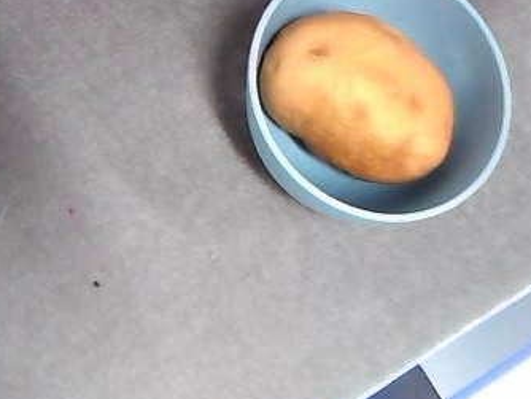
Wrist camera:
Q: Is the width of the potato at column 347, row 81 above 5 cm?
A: yes
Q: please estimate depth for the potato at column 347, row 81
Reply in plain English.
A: Around 30.6 cm.
